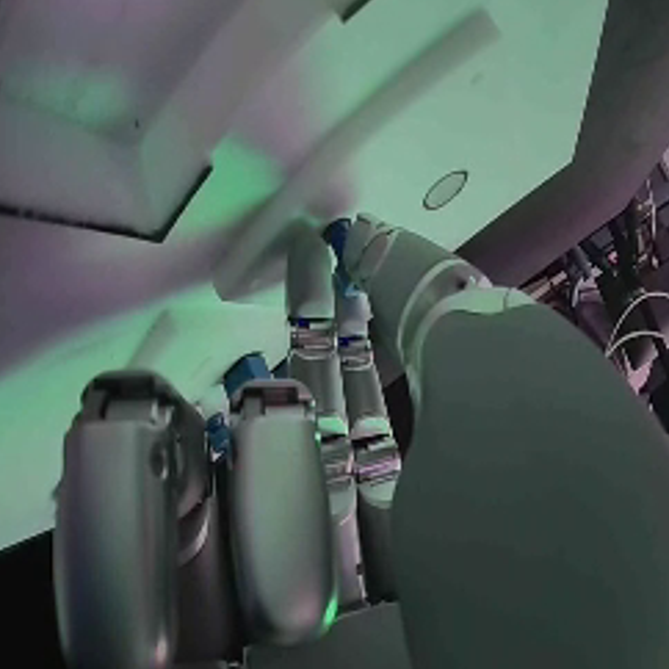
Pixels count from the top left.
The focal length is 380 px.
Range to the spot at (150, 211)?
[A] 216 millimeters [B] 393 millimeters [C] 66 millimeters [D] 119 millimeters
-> [C]
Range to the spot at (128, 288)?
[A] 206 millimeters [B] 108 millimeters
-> [B]
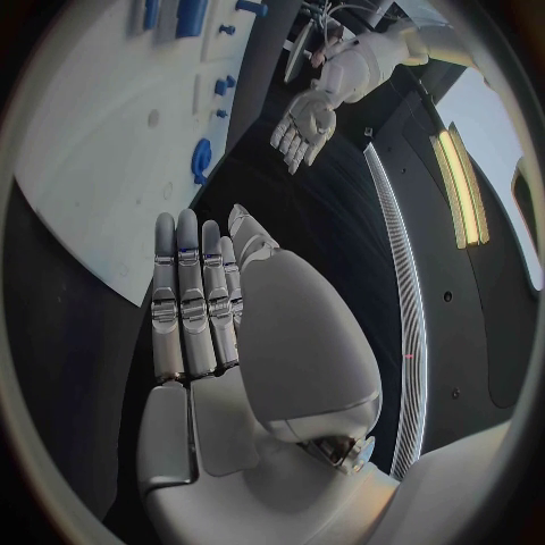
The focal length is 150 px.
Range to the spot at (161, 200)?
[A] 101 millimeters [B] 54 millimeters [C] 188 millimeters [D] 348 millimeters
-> [C]
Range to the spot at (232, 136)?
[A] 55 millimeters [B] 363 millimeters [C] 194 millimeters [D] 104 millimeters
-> [B]
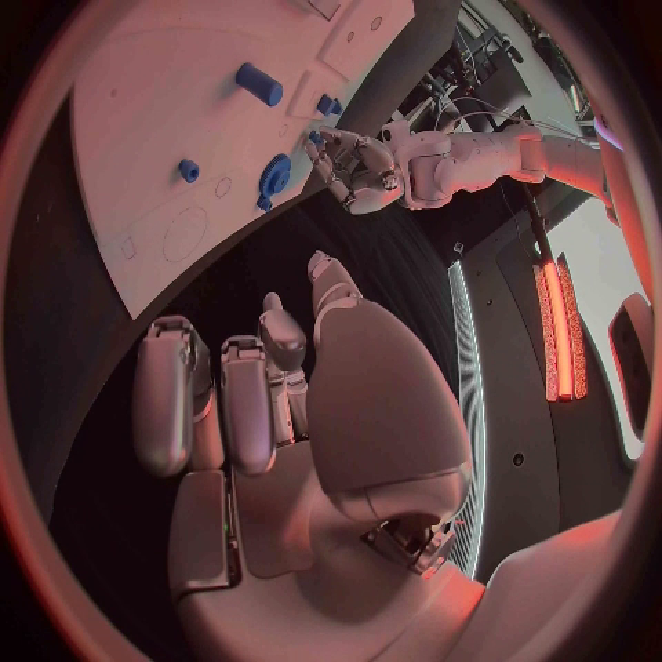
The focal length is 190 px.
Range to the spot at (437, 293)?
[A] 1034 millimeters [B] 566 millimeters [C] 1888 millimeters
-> [C]
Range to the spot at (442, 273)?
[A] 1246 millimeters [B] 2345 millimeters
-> [B]
